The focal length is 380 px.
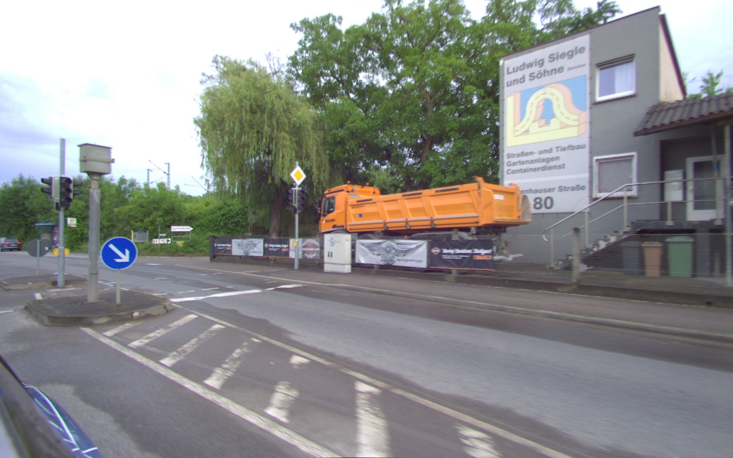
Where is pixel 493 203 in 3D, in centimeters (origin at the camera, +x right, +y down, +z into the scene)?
(381, -68, 1090)

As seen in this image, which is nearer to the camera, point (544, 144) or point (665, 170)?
point (665, 170)

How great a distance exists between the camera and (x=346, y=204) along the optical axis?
15.7 meters

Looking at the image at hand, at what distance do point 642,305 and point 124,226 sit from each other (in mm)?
40402

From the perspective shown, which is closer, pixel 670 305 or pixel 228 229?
pixel 670 305

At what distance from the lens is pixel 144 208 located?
1410 inches

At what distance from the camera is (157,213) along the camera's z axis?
39.1 m

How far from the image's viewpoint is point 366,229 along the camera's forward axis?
14617 mm

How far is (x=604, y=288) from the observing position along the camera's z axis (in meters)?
8.20

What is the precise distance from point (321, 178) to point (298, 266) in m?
4.85

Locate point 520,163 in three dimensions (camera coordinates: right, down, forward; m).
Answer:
(6.18, -2.44, 14.76)

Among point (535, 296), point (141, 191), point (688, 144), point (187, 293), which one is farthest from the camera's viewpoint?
point (141, 191)

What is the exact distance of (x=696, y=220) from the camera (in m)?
9.93

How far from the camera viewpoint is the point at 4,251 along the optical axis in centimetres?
4065

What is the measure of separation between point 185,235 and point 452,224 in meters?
34.0

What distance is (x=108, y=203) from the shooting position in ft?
127

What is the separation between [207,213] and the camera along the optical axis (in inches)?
1628

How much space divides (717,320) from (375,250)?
855cm

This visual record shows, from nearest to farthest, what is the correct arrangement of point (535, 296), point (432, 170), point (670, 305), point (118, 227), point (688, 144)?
point (670, 305) < point (535, 296) < point (688, 144) < point (432, 170) < point (118, 227)

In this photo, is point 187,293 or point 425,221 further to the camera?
point 425,221

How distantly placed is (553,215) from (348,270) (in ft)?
25.3

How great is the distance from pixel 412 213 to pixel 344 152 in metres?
9.80

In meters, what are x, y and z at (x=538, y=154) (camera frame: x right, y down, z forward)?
(6.66, -2.65, 14.24)
